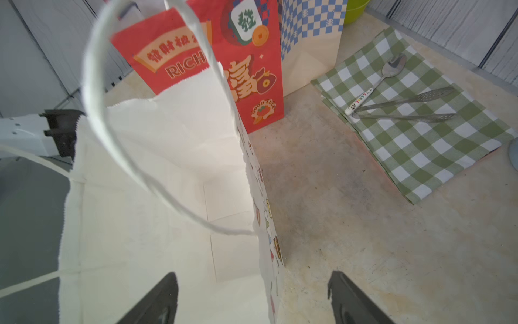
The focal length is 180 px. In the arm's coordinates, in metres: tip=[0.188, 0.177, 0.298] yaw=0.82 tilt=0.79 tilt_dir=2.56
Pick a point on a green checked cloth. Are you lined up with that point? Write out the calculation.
Green checked cloth: pixel (421, 152)
Spot straight below the gripper: (264, 265)
Gap right in the image ≈ 0.280 m
Gap up in the image ≈ 0.164 m
Image right, in the arm's axes = (cos(yaw), sin(yaw)) = (cos(0.82), sin(0.82)) = (0.682, 0.731)
Image up, in the arm's axes = (-sin(yaw), cos(yaw)) = (-0.731, 0.682)
Move = gap right × image right + gap up × image up = 0.280 × (0.682, 0.731) + 0.164 × (-0.731, 0.682) = (0.071, 0.317) m
Target = tip + move = (0.188, 0.177) + (0.071, 0.317) = (0.259, 0.494) m
Length of the move = √(0.071² + 0.317²) = 0.325 m
Lined up (within 0.02 m)? 0.325 ≥ 0.02, so no
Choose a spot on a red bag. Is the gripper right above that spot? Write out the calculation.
Red bag: pixel (157, 45)
Spot straight below the gripper: (264, 265)
Gap right in the image ≈ -0.139 m
Gap up in the image ≈ 0.234 m
Image right, in the arm's axes = (cos(yaw), sin(yaw)) = (cos(0.82), sin(0.82)) = (0.682, 0.731)
Image up, in the arm's axes = (-sin(yaw), cos(yaw)) = (-0.731, 0.682)
Move = gap right × image right + gap up × image up = -0.139 × (0.682, 0.731) + 0.234 × (-0.731, 0.682) = (-0.266, 0.058) m
Target = tip + move = (0.188, 0.177) + (-0.266, 0.058) = (-0.078, 0.235) m
Length of the move = √((-0.266)² + 0.058²) = 0.272 m
Lined up (within 0.02 m)? 0.272 ≥ 0.02, so no
